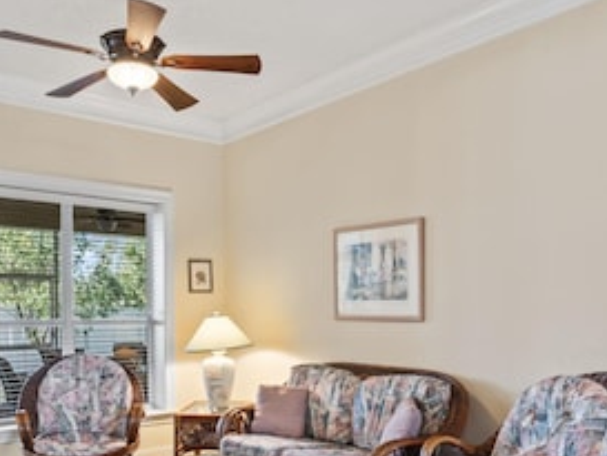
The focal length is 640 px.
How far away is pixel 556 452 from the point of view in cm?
286

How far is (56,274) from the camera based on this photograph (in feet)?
16.9

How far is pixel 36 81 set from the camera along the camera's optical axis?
4.95 metres

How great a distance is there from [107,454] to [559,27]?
372 cm

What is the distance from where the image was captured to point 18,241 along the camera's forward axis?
16.3 feet

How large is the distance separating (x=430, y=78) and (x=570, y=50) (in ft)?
3.11

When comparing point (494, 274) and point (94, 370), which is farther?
point (94, 370)

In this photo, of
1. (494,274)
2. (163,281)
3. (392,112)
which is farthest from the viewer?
(163,281)

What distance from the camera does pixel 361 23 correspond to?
4.13 m

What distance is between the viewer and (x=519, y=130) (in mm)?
3800

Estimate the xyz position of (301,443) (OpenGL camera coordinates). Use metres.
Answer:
(-0.02, -1.39, -3.96)

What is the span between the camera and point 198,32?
4.18 meters

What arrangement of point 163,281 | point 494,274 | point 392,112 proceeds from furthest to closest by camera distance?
point 163,281
point 392,112
point 494,274

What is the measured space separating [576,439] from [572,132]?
1.62 meters

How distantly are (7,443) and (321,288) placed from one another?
266cm

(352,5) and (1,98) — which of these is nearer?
(352,5)

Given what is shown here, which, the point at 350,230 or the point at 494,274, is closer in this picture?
the point at 494,274

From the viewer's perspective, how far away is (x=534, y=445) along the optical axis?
299cm

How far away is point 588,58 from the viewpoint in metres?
3.54

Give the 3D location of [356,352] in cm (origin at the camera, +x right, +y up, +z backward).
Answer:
(39, -93, -463)

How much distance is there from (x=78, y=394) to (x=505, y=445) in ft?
10.0

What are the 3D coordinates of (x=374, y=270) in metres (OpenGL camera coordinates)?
(0.50, -0.32, -4.54)

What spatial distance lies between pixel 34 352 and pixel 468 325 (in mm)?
3331
